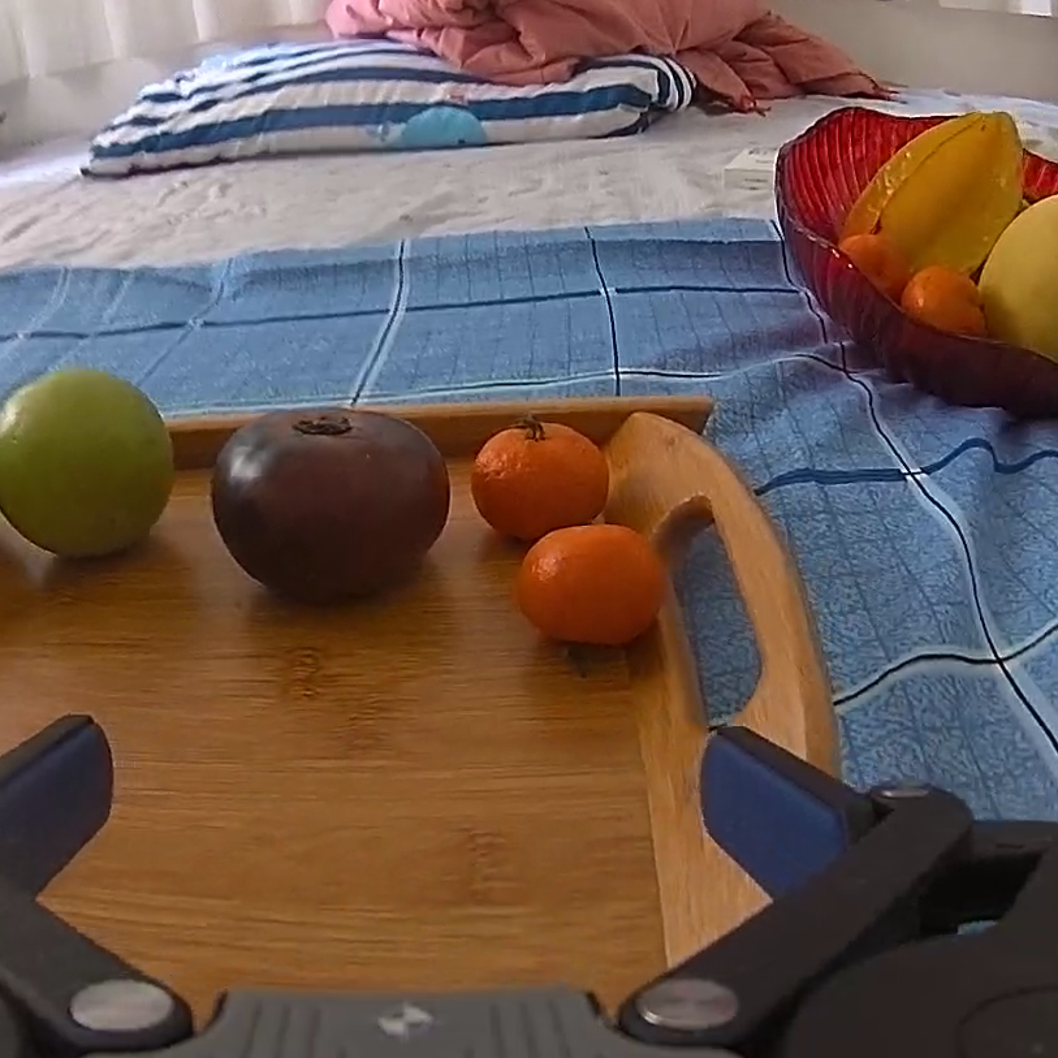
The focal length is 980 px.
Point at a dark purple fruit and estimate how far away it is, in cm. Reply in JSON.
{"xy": [329, 506], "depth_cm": 25.2}
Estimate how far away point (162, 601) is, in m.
0.278
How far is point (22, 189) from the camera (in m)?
1.154
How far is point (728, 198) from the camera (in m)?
0.678
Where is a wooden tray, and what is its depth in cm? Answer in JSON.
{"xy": [388, 794], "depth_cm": 20.7}
